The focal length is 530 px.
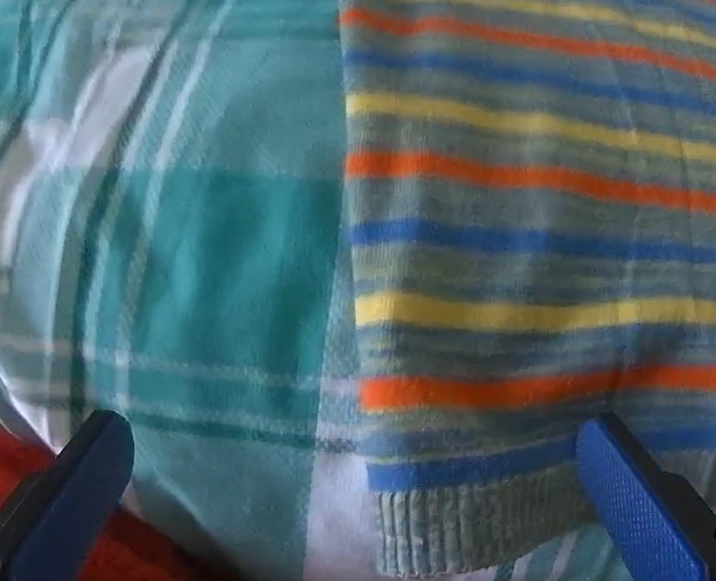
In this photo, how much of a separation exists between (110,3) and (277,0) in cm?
8.9

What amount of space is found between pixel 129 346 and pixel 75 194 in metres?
0.061

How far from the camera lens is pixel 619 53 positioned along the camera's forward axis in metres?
0.209

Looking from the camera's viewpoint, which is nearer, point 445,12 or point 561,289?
point 561,289

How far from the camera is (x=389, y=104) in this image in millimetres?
189

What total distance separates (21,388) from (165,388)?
57mm

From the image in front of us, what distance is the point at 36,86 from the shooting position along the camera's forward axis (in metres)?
0.192

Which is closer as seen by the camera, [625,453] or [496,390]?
[625,453]

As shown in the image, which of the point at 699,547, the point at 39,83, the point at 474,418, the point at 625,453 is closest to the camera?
the point at 699,547

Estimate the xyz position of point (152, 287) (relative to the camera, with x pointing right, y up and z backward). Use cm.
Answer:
(-6.7, 0.0, -16.4)

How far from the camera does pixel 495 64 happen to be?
0.203 meters

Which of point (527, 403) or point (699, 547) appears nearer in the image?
point (699, 547)

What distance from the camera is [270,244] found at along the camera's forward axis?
17.0 cm

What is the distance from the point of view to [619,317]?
16.4 cm

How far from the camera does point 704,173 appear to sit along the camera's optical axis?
18.7 cm

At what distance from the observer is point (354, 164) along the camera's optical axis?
178 mm

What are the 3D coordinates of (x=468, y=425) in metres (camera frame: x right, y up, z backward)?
(0.032, -0.039, -0.147)

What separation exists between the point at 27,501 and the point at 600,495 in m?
0.107

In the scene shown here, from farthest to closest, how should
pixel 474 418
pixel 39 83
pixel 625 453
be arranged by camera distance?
pixel 39 83
pixel 474 418
pixel 625 453

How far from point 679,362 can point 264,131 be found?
0.171 meters

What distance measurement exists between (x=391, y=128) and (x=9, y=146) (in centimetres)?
15.7

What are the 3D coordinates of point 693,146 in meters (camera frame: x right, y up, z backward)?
(0.148, 0.061, -0.192)

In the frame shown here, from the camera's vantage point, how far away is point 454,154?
0.593 feet
